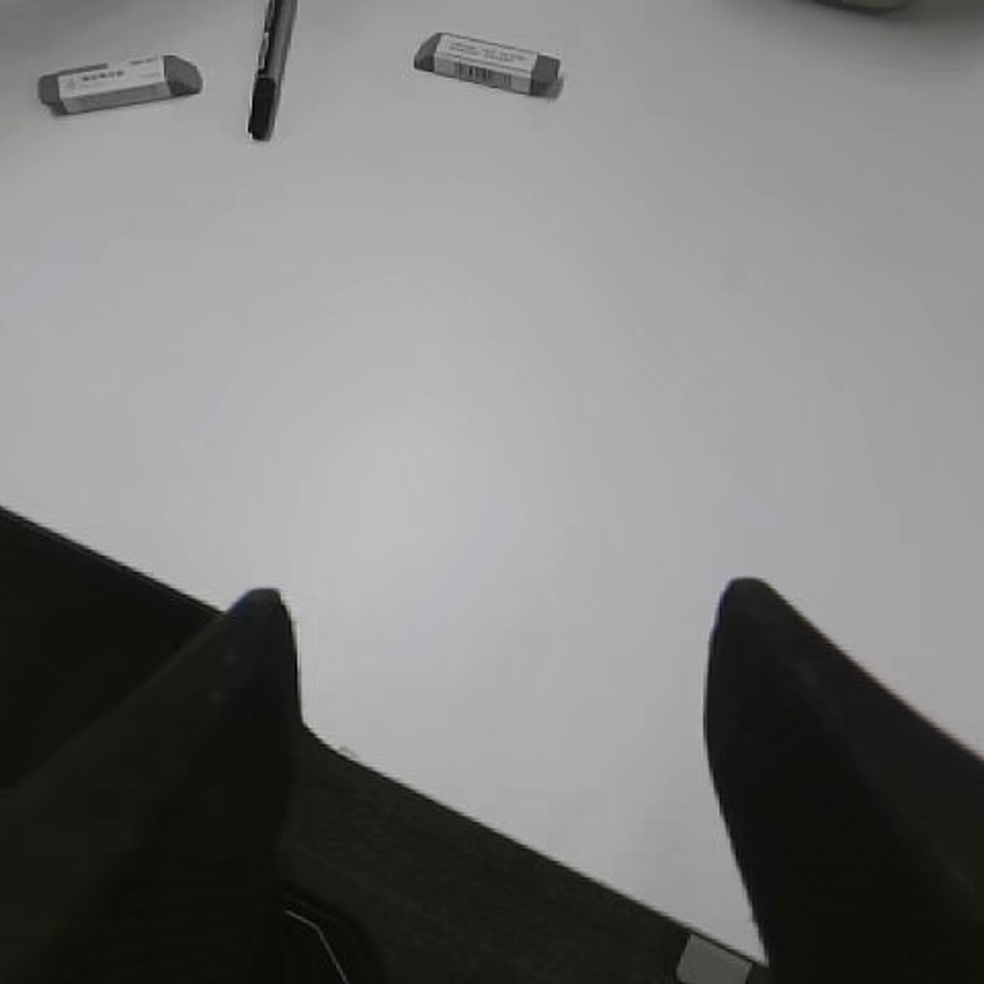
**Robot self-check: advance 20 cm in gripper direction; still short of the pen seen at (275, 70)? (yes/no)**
Yes.

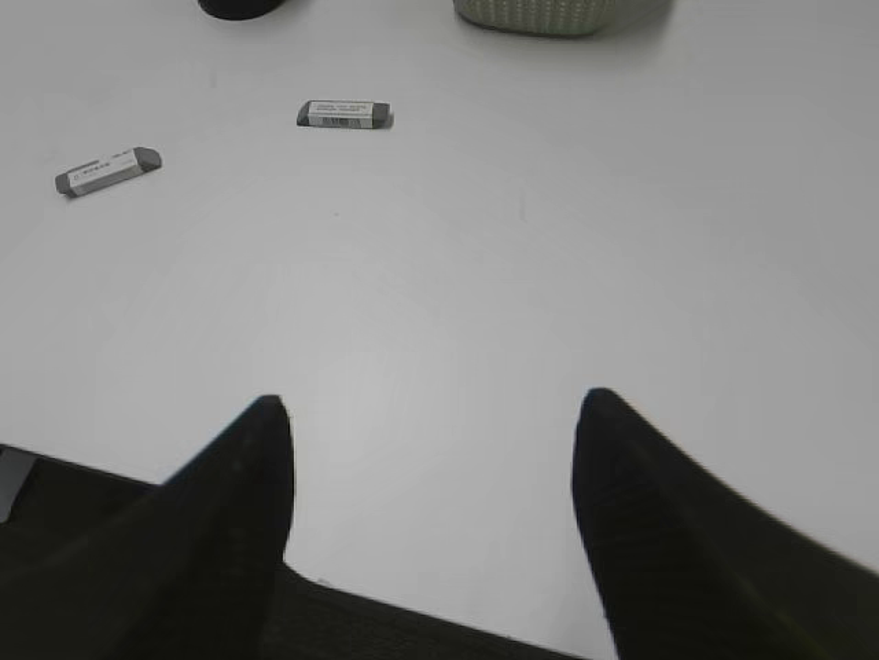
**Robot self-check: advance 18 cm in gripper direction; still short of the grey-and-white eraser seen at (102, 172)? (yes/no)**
Yes.

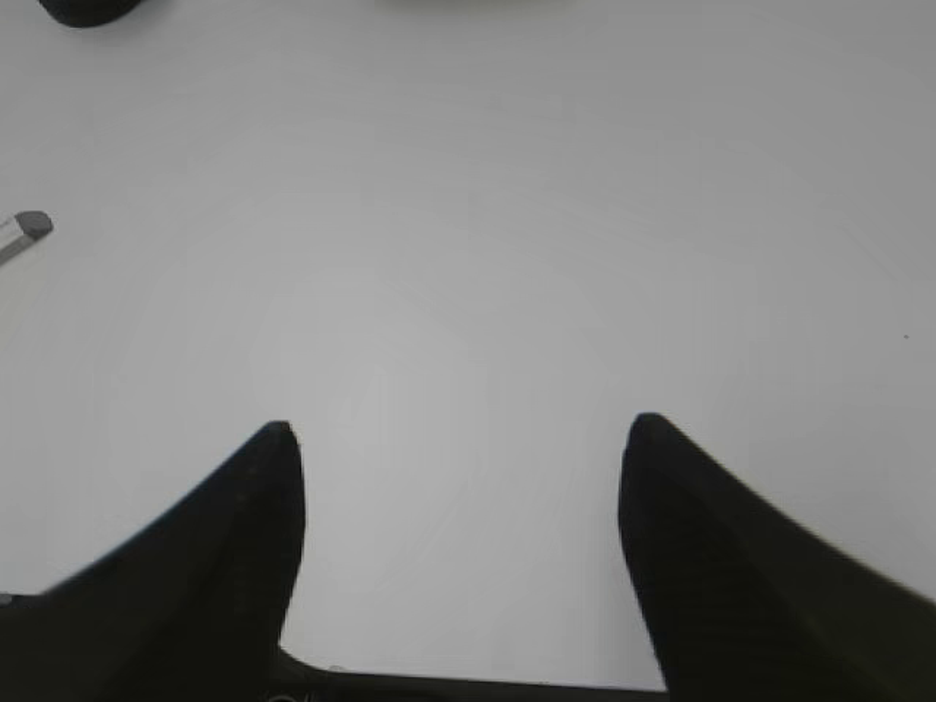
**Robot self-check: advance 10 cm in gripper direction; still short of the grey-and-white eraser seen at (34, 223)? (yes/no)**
Yes.

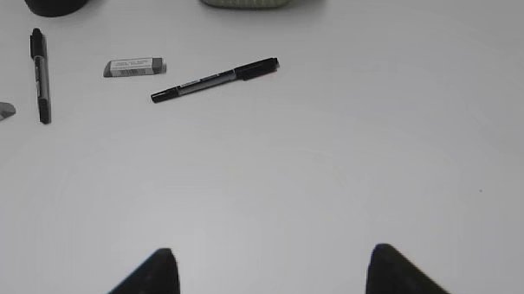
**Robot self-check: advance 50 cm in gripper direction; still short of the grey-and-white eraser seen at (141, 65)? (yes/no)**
No.

